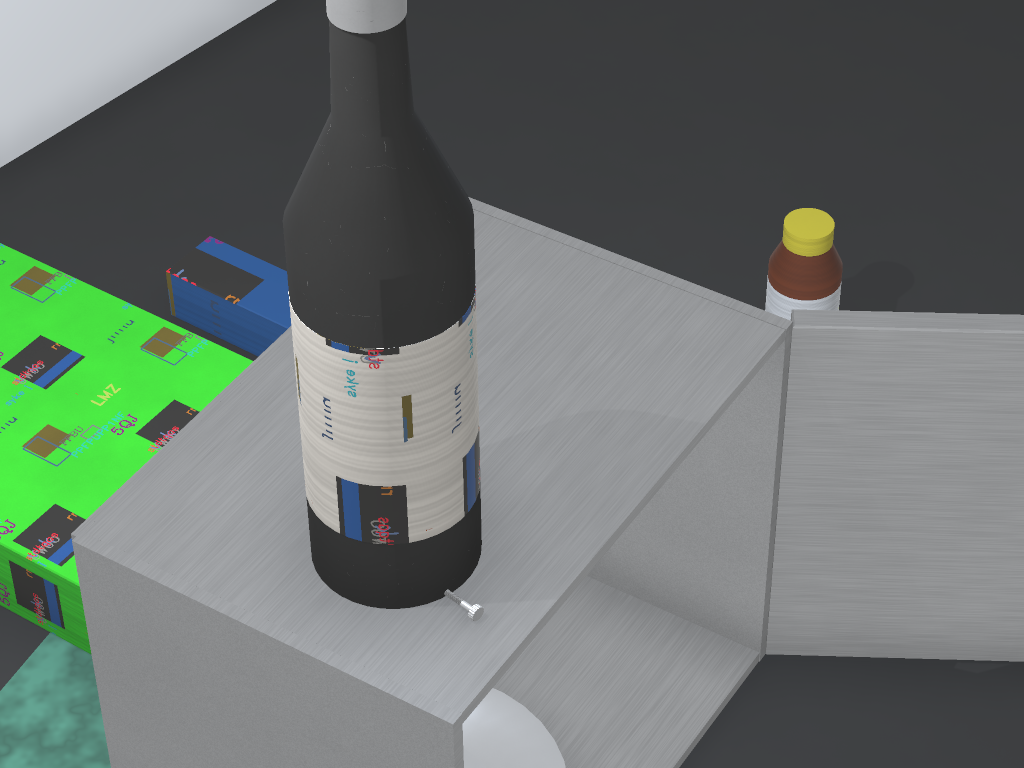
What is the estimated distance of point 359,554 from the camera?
1.118 meters

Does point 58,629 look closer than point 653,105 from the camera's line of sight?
Yes

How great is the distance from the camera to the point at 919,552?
1374 mm

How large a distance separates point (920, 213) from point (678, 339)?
0.503 metres

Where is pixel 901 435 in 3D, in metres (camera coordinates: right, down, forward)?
(0.196, 0.026, 1.319)

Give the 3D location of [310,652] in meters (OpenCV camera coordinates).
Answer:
(-0.086, 0.115, 1.118)

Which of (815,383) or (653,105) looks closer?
(815,383)

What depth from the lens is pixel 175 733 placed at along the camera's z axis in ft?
4.001

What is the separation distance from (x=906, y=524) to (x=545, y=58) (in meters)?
0.613

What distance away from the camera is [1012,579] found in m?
1.384

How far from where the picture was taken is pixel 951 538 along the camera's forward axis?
53.78 inches

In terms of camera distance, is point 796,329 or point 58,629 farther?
point 58,629

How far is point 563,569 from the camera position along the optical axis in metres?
1.154

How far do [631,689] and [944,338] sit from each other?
0.272 m

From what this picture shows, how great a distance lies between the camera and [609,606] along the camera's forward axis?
4.772 ft

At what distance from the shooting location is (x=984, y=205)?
1731 mm

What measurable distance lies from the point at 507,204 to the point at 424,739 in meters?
0.686

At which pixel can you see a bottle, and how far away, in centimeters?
(384, 331), 103.1 centimeters
